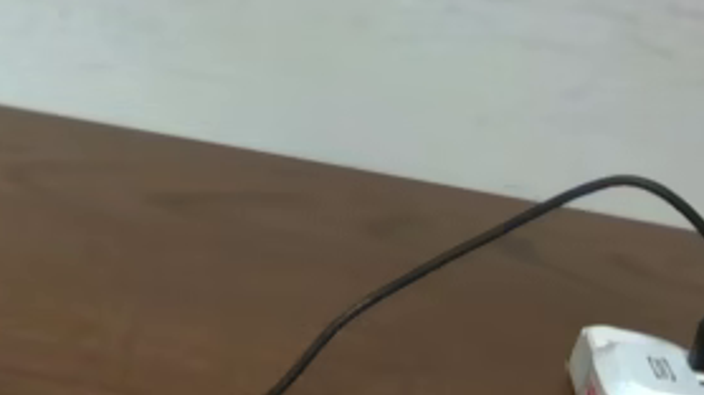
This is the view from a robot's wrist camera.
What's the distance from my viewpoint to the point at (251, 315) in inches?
16.8
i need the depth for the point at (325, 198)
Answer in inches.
22.4
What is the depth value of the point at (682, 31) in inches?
22.6
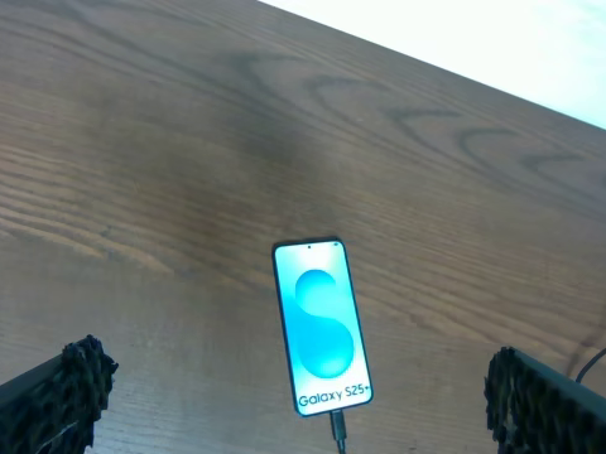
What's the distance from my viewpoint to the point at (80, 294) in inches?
13.6
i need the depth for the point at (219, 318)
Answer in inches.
14.6
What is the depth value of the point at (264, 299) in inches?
15.3
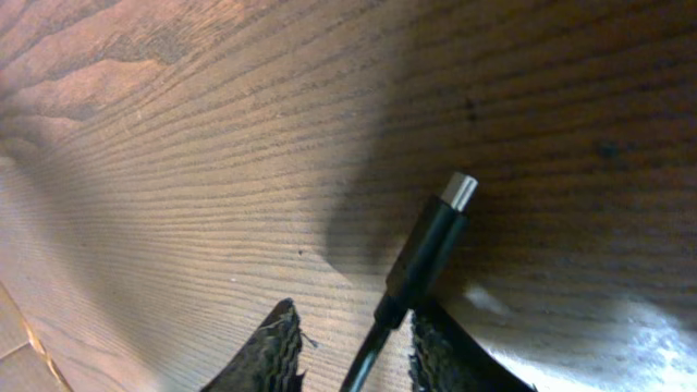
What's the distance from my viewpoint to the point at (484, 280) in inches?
3.2
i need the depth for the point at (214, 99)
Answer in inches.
4.2
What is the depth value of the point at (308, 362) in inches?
5.4
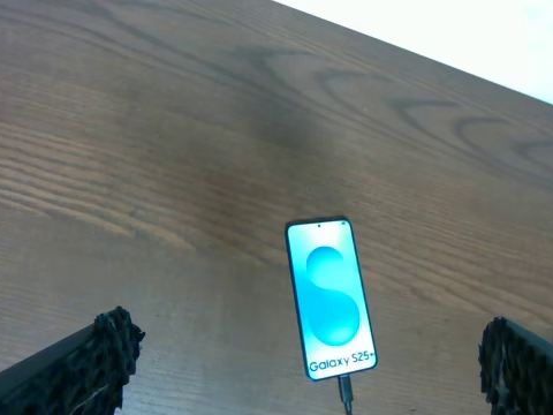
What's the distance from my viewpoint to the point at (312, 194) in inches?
16.7
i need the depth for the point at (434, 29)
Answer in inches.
19.0
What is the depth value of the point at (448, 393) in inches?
15.1
